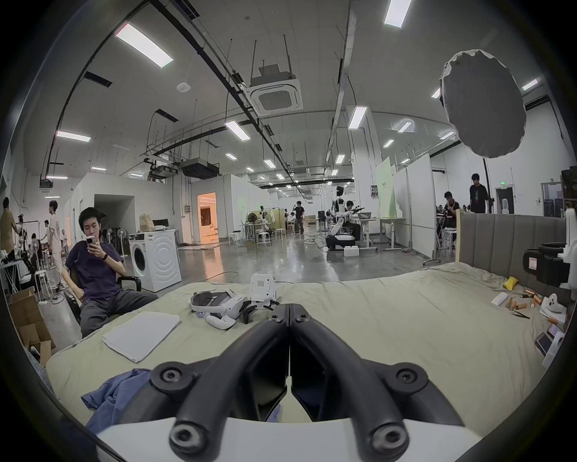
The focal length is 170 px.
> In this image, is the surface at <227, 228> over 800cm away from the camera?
no
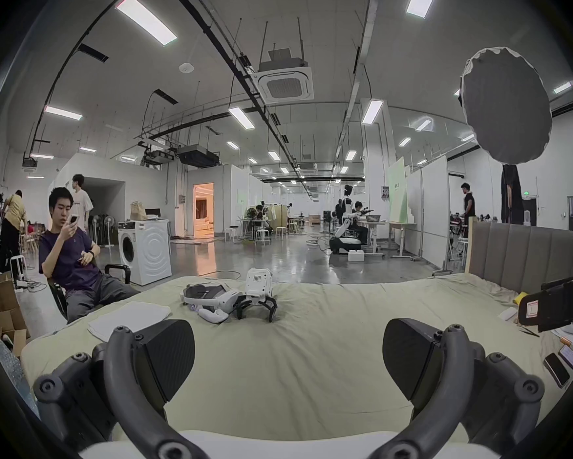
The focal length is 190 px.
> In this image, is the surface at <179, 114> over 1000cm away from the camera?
no
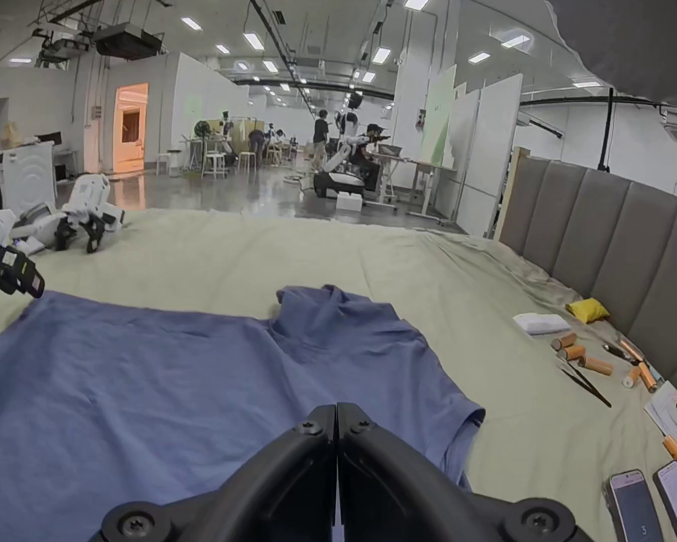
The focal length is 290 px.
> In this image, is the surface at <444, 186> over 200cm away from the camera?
yes
